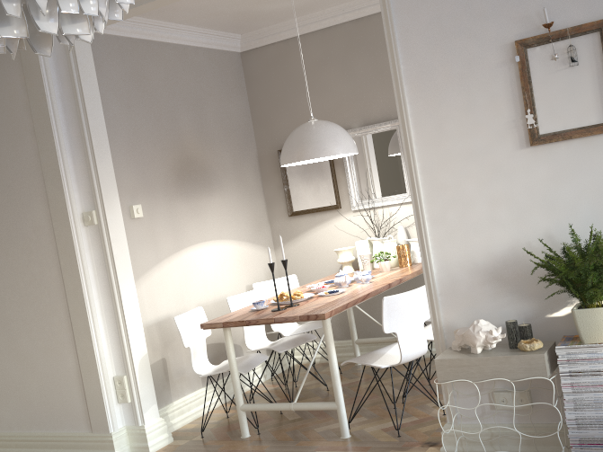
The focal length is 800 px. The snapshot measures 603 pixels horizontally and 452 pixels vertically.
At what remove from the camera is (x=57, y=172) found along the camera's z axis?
15.7ft

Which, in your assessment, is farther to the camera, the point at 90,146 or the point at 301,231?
the point at 301,231

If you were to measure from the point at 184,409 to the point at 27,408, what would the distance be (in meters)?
1.03

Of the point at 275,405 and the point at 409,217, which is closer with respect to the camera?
the point at 275,405

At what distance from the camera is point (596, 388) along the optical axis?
10.9ft

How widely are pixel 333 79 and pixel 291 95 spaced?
0.40m

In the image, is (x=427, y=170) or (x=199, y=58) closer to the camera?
(x=427, y=170)

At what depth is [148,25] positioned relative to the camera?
5.59 m

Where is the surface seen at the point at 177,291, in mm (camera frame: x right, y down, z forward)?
(-871, 461, 5569)

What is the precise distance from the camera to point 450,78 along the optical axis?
372cm

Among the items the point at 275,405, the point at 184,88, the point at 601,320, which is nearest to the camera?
the point at 601,320

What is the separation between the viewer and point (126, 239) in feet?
16.3

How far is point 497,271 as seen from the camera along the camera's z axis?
3.72 metres

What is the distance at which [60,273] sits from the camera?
4880 mm

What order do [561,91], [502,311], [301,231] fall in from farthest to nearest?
[301,231] > [502,311] > [561,91]

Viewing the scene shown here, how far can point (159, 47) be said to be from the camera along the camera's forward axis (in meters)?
5.77

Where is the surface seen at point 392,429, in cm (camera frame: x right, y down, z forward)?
(52, 116, 452)

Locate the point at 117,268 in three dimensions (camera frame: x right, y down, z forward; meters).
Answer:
(-1.13, 0.26, 4.85)

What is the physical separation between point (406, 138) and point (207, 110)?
8.81 feet

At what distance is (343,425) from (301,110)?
2890mm

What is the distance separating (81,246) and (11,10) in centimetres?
371

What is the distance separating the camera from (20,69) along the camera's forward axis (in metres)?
4.84

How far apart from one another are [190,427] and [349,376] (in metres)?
1.31
